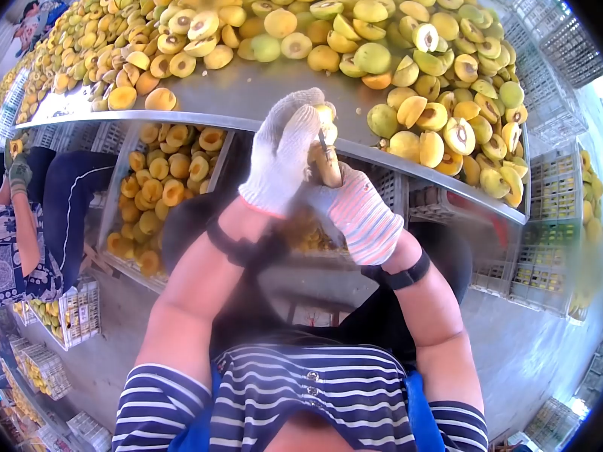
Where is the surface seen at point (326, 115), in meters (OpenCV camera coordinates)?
(0.028, -0.118, 0.226)

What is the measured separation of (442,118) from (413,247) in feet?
0.755

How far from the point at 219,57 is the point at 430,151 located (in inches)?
17.51

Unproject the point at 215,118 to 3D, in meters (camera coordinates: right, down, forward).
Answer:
(-0.140, -0.179, 0.335)

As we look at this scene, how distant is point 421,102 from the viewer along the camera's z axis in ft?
1.017

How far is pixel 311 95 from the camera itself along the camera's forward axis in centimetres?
21.4

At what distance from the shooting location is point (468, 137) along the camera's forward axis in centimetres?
30.7

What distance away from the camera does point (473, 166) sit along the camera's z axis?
0.343 m

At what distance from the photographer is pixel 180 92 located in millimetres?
396

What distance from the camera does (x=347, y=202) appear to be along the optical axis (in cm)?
24.5

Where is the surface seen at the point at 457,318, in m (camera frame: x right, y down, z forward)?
(0.222, 0.130, 0.252)

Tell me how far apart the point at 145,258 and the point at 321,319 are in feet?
1.968

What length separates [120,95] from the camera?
357 mm

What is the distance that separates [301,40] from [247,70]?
0.426 ft

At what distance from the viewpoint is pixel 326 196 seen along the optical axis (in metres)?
0.253

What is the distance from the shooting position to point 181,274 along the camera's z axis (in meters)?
0.258
